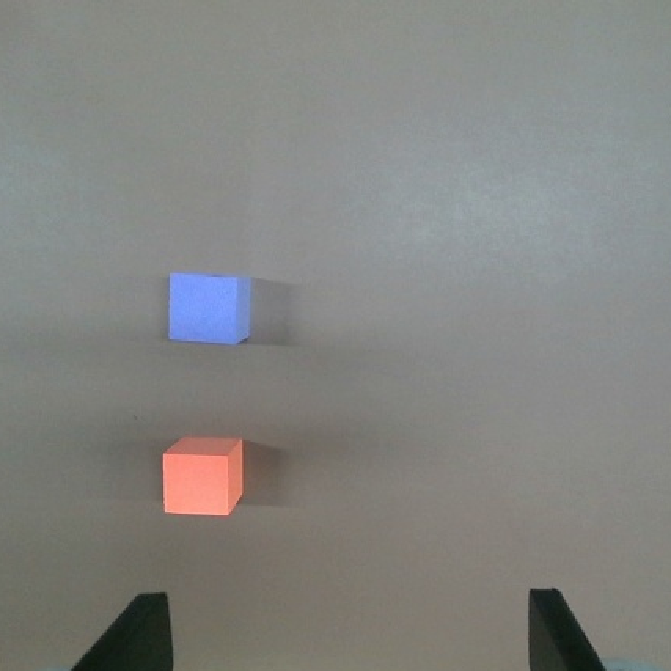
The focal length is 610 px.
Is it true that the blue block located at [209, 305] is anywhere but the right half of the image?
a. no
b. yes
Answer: b
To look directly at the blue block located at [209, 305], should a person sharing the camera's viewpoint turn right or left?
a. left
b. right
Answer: a
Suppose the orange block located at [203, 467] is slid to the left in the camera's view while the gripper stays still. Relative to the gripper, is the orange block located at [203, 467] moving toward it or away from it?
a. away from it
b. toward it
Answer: a
